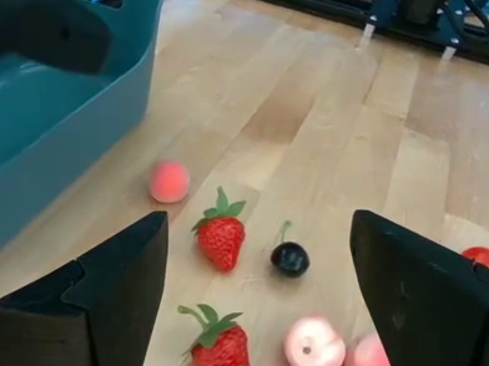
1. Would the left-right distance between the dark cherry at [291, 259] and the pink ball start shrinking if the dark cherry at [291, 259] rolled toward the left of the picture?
yes
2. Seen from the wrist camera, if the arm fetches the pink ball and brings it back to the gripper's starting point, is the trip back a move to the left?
no
